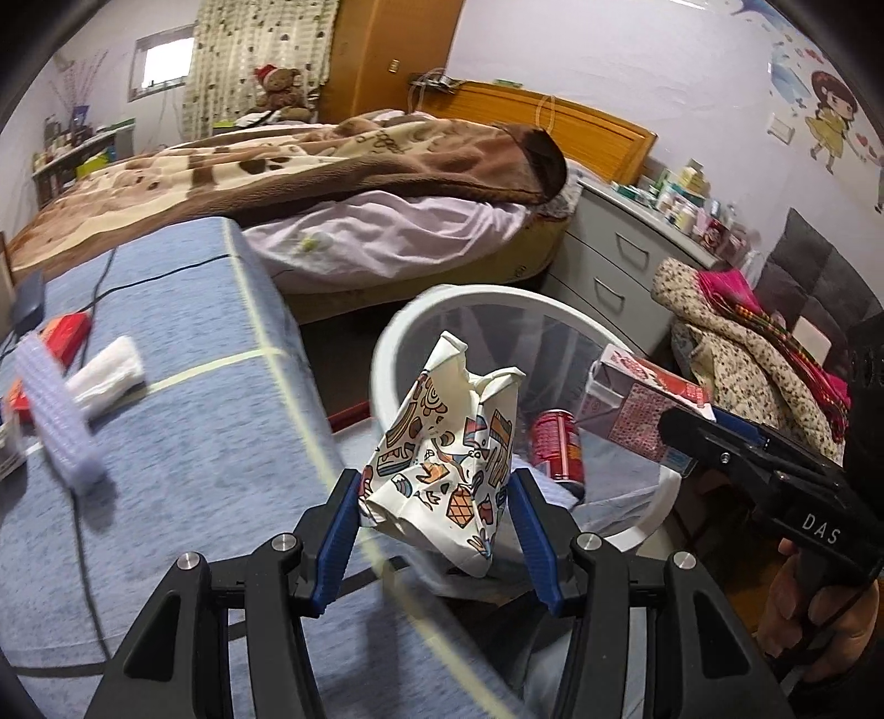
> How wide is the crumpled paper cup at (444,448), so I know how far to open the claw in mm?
44
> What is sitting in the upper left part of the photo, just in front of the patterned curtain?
It is a brown teddy bear wearing a red and white hat.
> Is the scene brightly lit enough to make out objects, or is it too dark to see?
Bright enough to see clearly
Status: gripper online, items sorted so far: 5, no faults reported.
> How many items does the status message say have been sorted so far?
5 items
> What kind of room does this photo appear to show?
It appears to show a bedroom.
